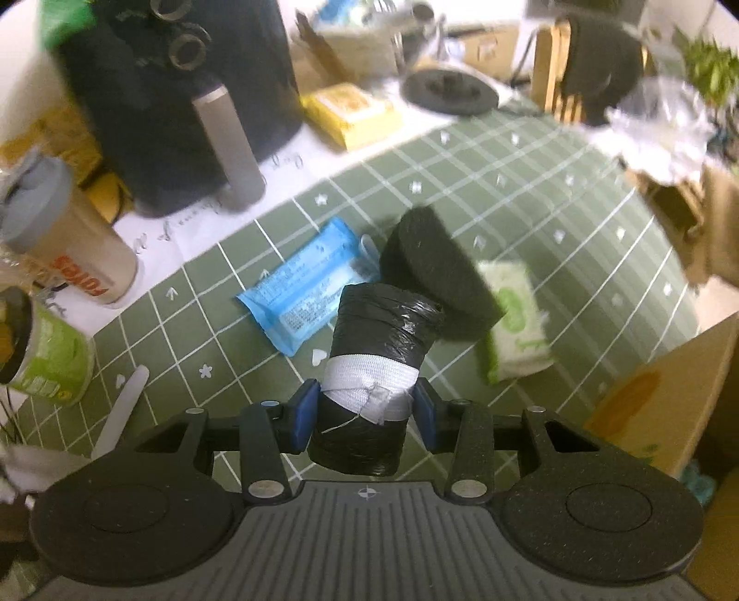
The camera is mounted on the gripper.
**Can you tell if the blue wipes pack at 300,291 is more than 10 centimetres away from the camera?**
yes

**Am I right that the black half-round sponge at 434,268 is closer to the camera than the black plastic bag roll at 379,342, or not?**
no

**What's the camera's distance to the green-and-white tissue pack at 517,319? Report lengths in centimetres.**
about 28.0 centimetres

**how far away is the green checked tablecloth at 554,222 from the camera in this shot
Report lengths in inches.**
about 13.8 inches

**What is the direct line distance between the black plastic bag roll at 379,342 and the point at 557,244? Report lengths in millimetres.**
about 297 millimetres

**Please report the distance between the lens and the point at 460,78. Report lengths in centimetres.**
about 44.8 centimetres

